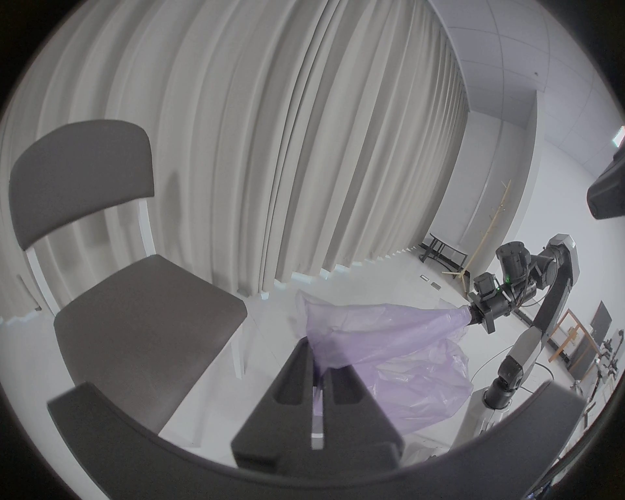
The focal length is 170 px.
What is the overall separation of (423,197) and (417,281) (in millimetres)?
1098

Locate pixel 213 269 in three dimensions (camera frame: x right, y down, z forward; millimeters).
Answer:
(-530, 97, 818)

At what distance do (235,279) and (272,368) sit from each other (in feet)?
1.585

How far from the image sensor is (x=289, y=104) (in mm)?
517

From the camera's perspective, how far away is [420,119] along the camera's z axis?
1.089 meters

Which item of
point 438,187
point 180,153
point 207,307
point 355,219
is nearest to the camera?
point 207,307

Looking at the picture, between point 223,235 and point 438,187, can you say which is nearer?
point 223,235

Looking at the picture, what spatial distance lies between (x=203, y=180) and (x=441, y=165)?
2699 millimetres

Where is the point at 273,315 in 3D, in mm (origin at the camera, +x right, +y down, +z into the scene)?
(-217, 352, 874)

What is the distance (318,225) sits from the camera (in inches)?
41.36

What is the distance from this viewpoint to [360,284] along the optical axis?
1369mm

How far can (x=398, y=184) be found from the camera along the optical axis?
4.624 feet

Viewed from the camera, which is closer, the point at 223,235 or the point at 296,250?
the point at 223,235

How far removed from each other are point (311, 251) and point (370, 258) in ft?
2.988

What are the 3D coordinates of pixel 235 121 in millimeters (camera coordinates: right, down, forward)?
(-285, -475, 491)

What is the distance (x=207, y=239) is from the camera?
716mm

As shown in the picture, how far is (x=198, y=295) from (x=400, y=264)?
2.137 m

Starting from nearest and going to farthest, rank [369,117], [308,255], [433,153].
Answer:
[369,117]
[308,255]
[433,153]

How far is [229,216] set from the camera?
645 mm

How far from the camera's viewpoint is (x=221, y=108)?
1.553 ft

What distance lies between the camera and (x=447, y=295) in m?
1.587

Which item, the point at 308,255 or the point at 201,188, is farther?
the point at 308,255

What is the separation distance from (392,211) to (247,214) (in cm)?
136.3
